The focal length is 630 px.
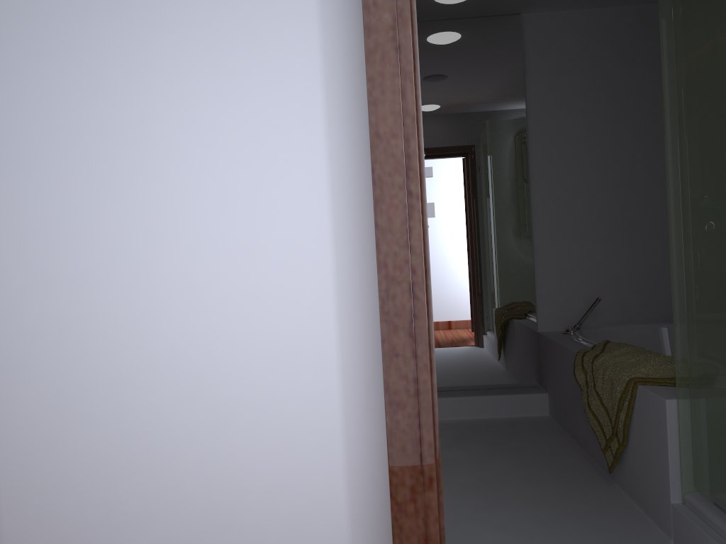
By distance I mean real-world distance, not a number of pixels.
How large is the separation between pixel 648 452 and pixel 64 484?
1.81 meters

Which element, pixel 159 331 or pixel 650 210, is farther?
pixel 650 210

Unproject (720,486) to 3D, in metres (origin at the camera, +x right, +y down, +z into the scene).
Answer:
(1.01, 0.60, 1.77)

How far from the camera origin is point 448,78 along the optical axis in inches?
145

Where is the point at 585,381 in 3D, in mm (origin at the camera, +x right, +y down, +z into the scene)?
(942, 464, 2664)

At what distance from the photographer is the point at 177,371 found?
114 centimetres

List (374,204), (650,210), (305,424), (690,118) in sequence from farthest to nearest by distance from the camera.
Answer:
(650,210), (690,118), (305,424), (374,204)

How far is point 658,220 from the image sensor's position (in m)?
3.67

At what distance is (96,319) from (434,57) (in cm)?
303

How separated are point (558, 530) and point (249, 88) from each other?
176cm

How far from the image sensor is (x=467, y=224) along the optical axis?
371cm

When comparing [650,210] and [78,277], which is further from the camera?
[650,210]

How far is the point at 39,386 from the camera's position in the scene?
1153mm

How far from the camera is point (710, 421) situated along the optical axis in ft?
5.92

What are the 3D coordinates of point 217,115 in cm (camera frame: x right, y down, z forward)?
(-26, -28, 112)

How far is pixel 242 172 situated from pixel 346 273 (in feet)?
0.85

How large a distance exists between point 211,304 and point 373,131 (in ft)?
1.38

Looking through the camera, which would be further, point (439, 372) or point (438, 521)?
point (439, 372)

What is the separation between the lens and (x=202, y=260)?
1132 mm

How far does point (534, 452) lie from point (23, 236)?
2.43 meters

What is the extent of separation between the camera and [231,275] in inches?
44.5

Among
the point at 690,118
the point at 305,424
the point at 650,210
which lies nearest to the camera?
the point at 305,424

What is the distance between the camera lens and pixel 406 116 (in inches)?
41.7
